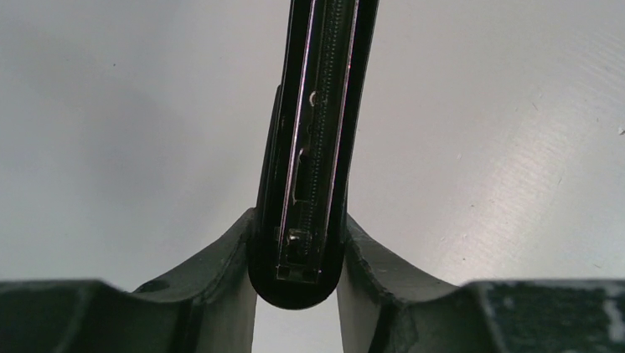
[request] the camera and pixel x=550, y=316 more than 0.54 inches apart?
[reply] Yep
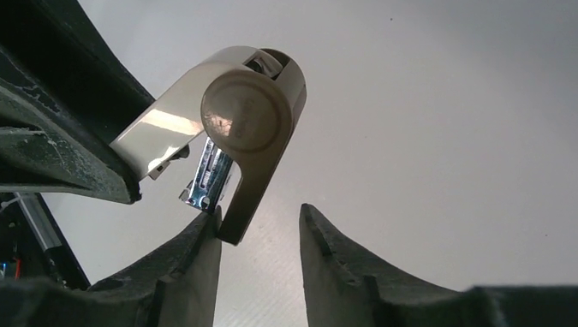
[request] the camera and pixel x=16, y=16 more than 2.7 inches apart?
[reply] Yep
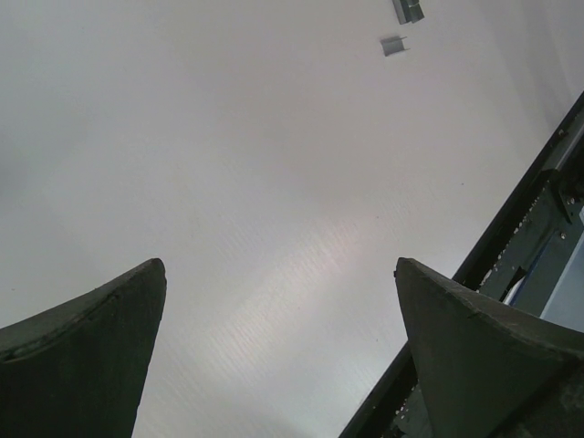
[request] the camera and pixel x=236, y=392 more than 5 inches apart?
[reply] Yep
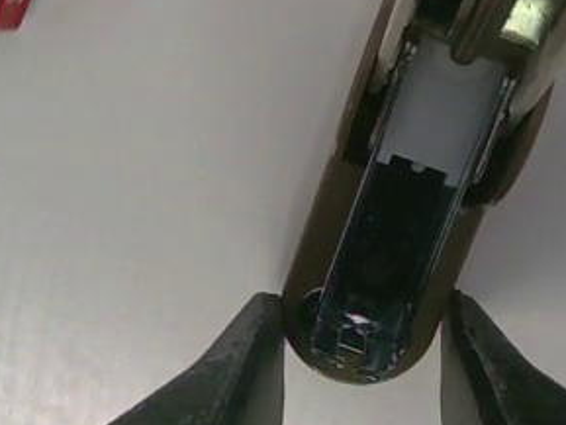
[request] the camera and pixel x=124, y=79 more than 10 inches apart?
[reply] Nope
